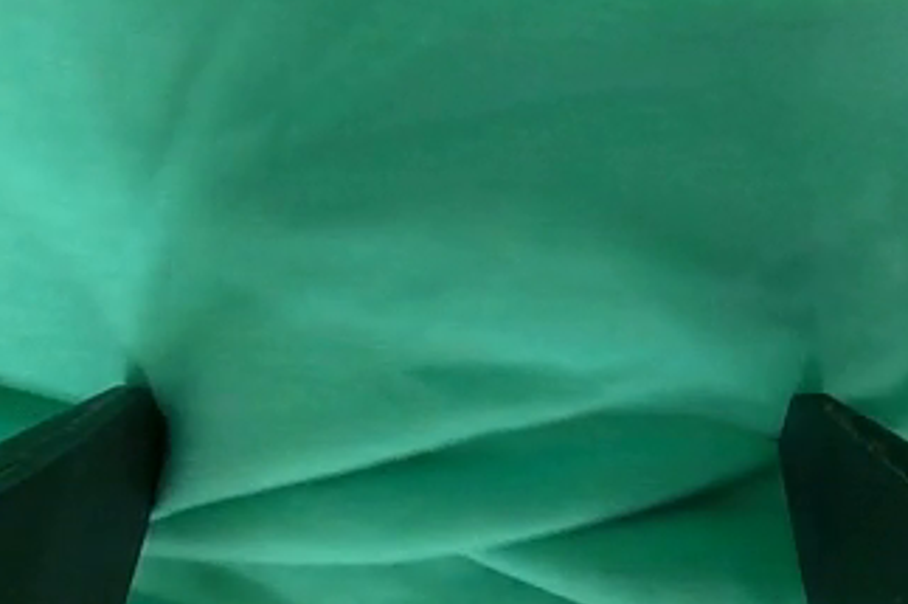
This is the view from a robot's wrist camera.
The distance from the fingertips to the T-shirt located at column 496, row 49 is 6 centimetres.
